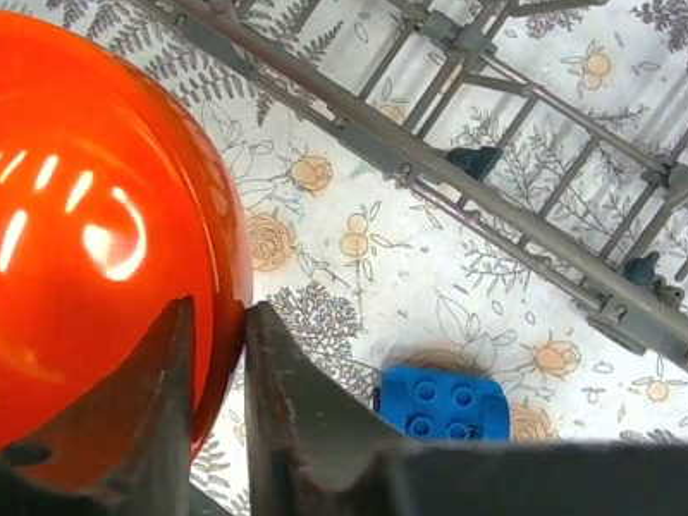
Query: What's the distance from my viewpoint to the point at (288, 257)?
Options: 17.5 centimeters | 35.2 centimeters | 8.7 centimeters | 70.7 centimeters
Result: 35.2 centimeters
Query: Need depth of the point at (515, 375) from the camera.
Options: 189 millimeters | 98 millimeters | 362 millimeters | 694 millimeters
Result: 362 millimeters
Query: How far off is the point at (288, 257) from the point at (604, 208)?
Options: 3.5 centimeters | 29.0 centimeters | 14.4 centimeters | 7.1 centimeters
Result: 14.4 centimeters
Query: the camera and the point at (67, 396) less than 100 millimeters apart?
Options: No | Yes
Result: No
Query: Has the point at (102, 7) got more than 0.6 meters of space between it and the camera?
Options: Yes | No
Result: No
